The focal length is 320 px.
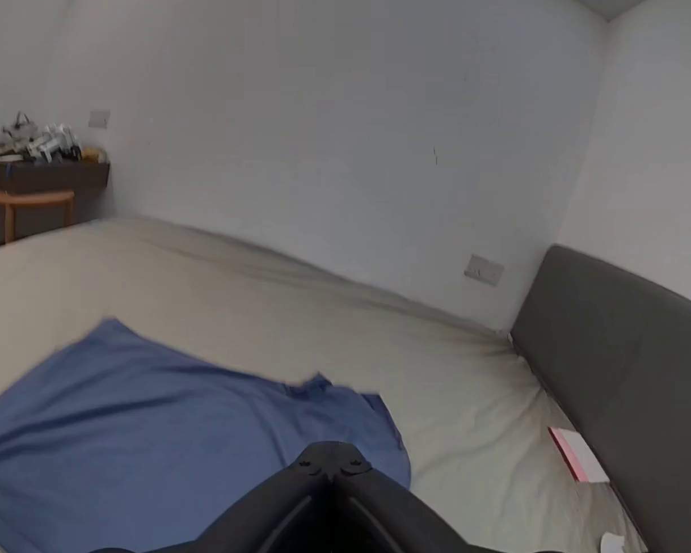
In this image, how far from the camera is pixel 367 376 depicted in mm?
749

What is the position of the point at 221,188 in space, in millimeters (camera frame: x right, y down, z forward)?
(-578, -424, 1417)

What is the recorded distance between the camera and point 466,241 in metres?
1.382

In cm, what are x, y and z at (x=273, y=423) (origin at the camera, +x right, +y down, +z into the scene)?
(-12.4, 25.0, 50.1)

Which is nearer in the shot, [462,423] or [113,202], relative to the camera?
[462,423]

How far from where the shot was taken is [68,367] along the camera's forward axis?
1.382 feet

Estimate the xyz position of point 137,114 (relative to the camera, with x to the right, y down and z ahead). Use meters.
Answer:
(-1.085, -0.893, 1.345)

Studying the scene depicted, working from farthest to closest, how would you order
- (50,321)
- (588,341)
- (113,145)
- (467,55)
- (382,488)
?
(113,145) > (467,55) > (588,341) > (50,321) > (382,488)

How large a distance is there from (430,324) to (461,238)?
43.2cm

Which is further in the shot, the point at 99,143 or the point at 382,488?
the point at 99,143

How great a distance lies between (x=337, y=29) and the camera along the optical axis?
1.192 m

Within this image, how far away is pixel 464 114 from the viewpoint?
1244 millimetres

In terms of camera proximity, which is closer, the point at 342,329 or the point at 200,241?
the point at 342,329

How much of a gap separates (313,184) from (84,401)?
120.2 centimetres

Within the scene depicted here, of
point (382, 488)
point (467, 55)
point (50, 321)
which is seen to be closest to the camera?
point (382, 488)

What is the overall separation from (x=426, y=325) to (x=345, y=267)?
1.521 ft

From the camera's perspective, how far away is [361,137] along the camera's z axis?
131.3 centimetres

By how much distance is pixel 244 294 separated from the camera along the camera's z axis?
97.1 centimetres

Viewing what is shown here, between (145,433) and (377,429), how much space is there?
1.333 feet

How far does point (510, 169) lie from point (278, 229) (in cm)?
108.8

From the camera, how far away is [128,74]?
1287 mm

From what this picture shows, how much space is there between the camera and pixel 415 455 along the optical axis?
1.736 feet

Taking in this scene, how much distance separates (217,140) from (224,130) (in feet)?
0.195
